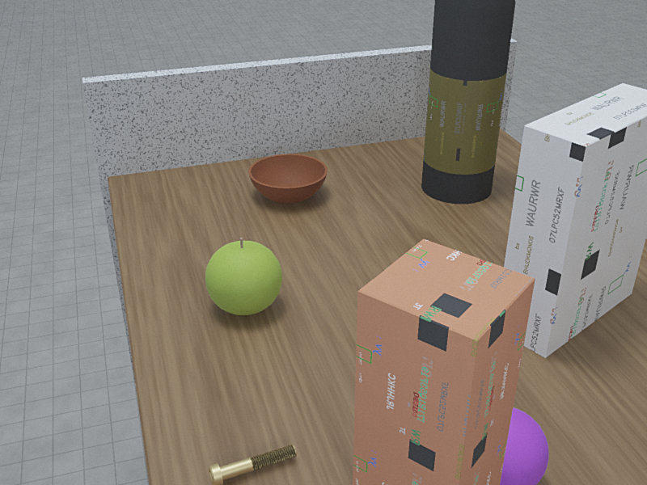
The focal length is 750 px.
1. depth from camera for the point at (351,137)
Round it.
1.06 m
2. For this image, is the camera closer to the bowl at (288,175) or not, when compared with the bolt at (249,464)?
No
3. I want the one farther from the camera, the point at (213,327) or the box at (580,212).
The point at (213,327)
4. What's the depth of the point at (450,141) in this frame? Round it.
0.88 m
